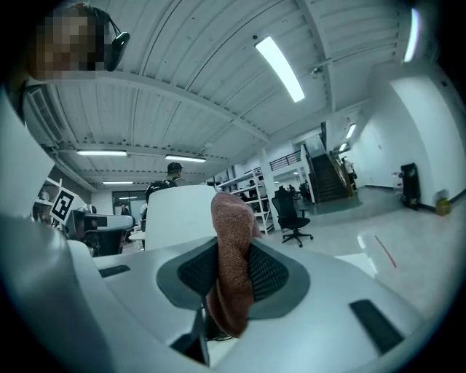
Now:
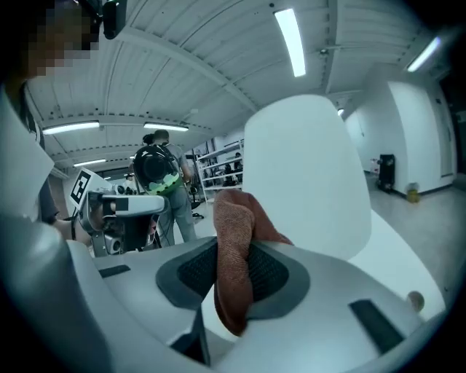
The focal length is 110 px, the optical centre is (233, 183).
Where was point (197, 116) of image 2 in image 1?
[213, 148]
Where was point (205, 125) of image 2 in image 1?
[222, 156]
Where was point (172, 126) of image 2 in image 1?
[190, 158]
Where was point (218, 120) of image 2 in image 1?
[233, 151]
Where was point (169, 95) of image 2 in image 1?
[186, 132]
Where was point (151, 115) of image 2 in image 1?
[172, 148]
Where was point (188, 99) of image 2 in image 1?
[203, 134]
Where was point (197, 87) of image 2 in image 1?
[209, 124]
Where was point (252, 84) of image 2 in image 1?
[258, 116]
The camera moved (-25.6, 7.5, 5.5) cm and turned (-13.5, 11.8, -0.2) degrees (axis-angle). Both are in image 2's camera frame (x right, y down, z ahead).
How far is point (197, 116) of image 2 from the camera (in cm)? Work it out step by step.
Match in image 1: (213, 148)
Lens distortion: too large to triangulate
Depth by eye ≈ 291.3 cm
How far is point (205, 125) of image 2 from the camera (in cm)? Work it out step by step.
Match in image 1: (222, 156)
Lens distortion: too large to triangulate
Depth by eye ≈ 364.6 cm
